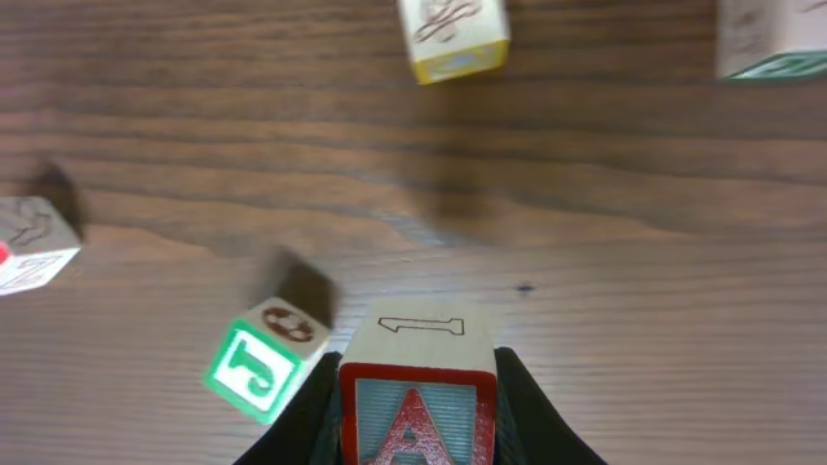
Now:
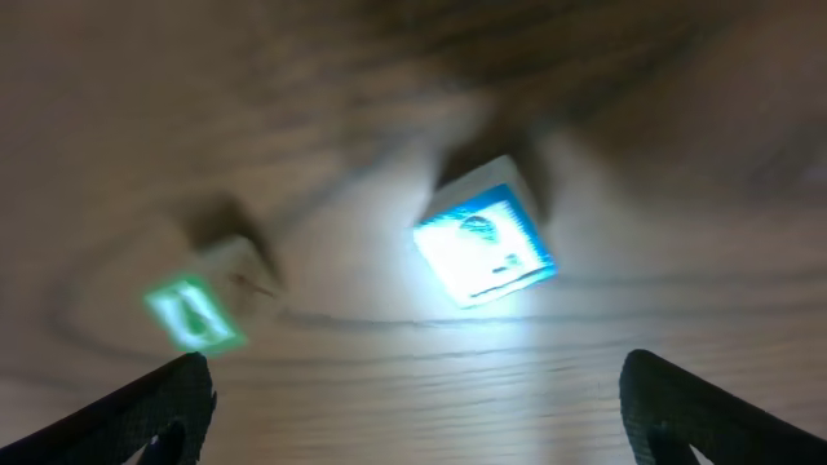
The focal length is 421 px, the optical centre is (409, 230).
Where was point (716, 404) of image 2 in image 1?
on the gripper
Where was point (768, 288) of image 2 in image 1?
out of view
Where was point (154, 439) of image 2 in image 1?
on the gripper
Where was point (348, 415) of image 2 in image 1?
out of view
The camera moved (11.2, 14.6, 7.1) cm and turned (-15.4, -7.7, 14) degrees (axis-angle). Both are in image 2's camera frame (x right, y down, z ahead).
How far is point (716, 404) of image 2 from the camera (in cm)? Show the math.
Same point in image 1: it moves with the camera, so can't triangulate
Depth by eye ≈ 6.9 cm
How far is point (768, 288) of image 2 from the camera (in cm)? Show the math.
Same point in image 1: out of view, so can't triangulate
Depth by eye ≈ 13.0 cm
